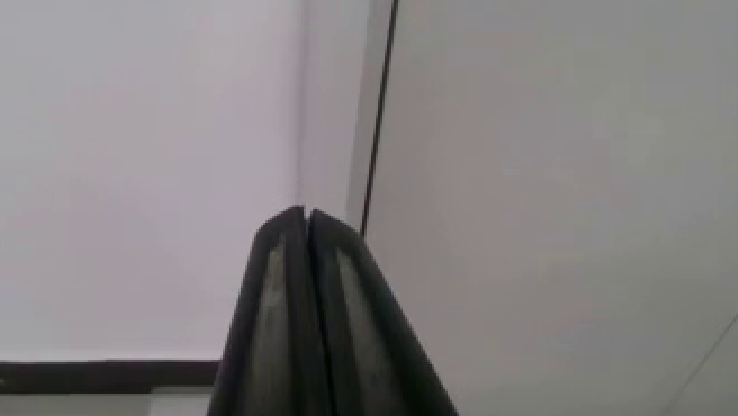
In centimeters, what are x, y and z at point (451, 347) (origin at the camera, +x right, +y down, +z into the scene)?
(4.4, 8.0, 42.4)

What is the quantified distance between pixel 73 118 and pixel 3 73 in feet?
0.208

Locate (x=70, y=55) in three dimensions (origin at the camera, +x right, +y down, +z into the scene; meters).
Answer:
(-0.229, -0.118, 0.543)

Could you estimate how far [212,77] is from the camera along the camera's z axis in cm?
57.3

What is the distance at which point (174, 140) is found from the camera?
0.606 m

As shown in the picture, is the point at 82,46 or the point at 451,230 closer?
the point at 451,230

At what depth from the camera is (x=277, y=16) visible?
0.548 m

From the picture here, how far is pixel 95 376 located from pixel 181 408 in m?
0.107

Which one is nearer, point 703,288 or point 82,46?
point 703,288

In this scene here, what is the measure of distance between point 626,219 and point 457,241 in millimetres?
80

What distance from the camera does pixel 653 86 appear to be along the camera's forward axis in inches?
12.54

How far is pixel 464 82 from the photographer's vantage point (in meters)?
0.300

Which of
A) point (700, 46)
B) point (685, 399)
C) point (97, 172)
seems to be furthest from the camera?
point (97, 172)

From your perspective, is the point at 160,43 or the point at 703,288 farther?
the point at 160,43

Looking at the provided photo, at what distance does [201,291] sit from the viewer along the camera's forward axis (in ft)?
2.405

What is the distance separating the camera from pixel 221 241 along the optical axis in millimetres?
690

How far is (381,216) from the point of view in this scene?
0.342 m

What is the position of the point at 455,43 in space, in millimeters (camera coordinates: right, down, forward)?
(30, -61, 287)

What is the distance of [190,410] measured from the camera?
0.823m

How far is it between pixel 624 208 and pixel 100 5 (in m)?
0.381

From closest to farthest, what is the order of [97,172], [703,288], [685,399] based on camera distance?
[703,288], [685,399], [97,172]

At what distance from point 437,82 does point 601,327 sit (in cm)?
20.5

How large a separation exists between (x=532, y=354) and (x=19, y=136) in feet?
1.426
